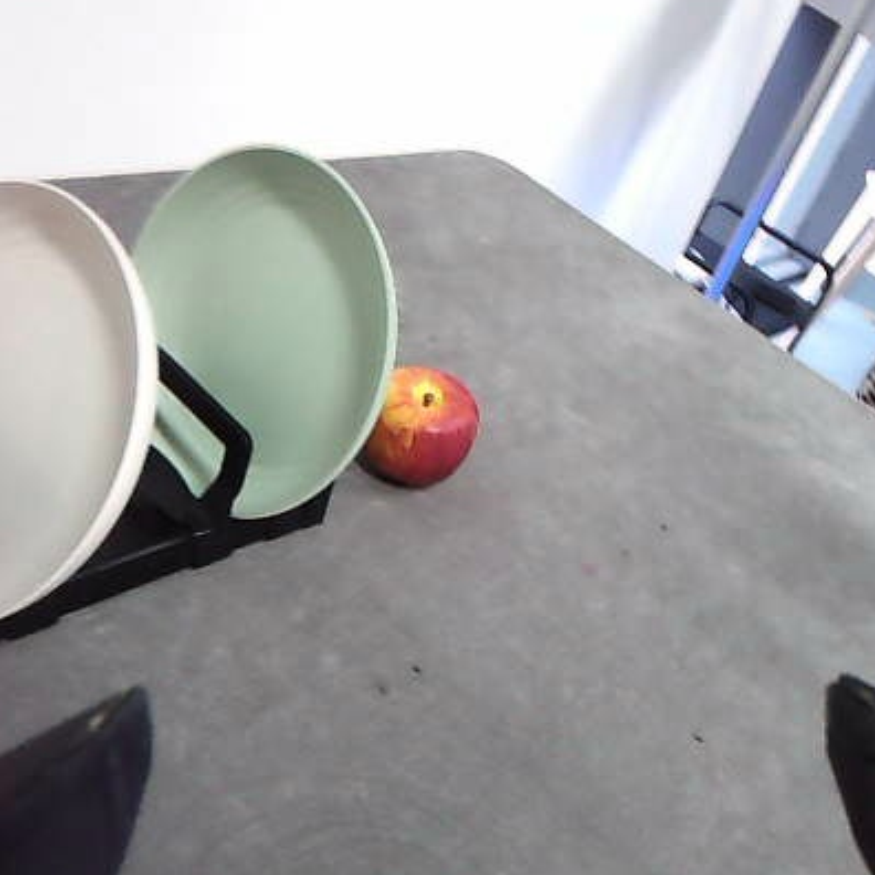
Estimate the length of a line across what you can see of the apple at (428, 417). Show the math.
Real size ≈ 7.4 cm
Edges: (404, 483), (445, 374)
Size in the image = √((445 - 404)² + (483 - 374)²) = 116 px
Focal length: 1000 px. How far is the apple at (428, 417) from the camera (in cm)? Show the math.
Distance = focal length × real size / size in the image = 1000 × 7.4 / 116 = 63.8 cm
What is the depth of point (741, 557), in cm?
71.5
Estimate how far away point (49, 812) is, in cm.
10.5
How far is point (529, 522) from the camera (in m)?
0.664
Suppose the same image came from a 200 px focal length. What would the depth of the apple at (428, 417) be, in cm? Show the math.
Distance = focal length × real size / size in the image = 200 × 7.4 / 116 = 12.8 cm
